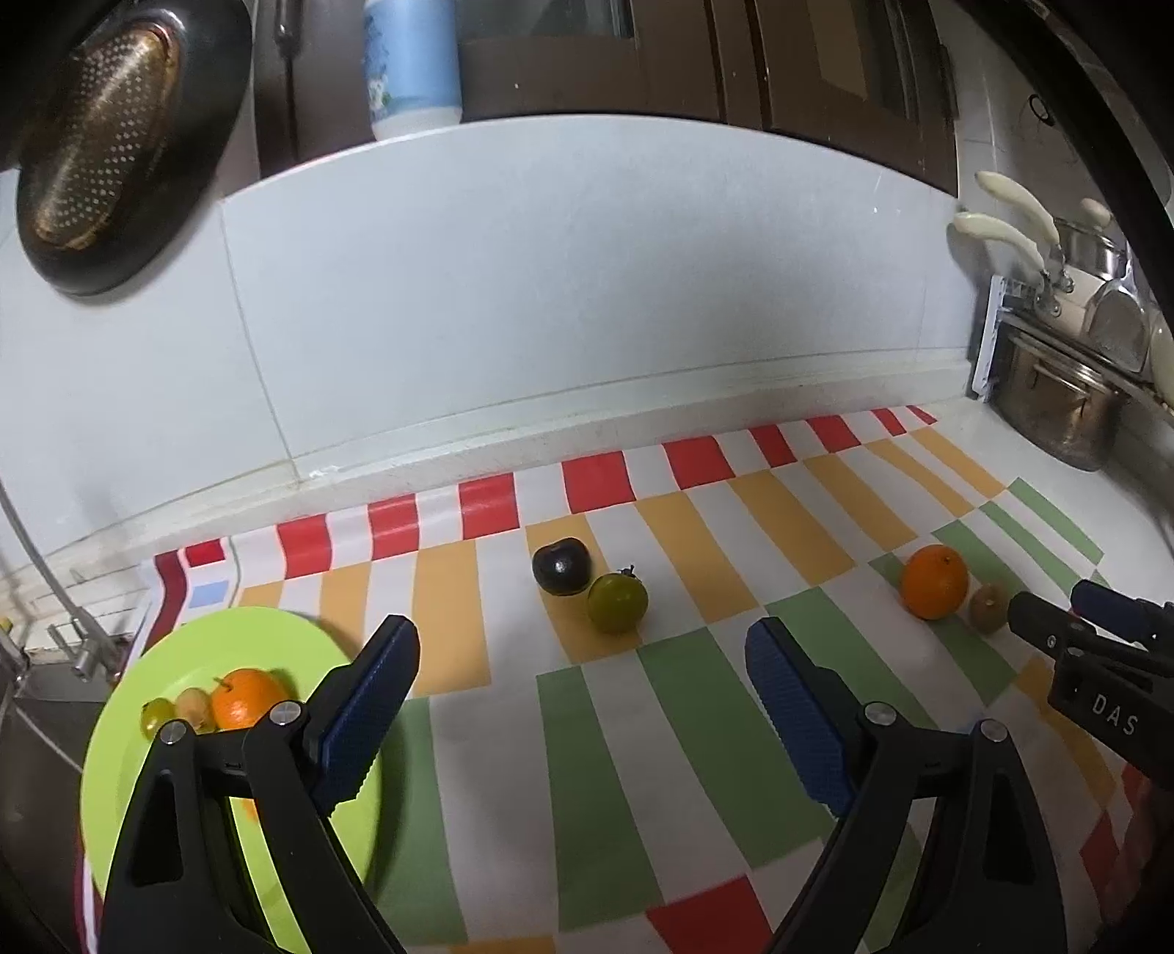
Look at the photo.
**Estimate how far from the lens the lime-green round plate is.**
194 mm or so.

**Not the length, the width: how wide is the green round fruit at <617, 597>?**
It's about 29 mm across.

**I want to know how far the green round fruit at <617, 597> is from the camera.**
It's 203 mm away.

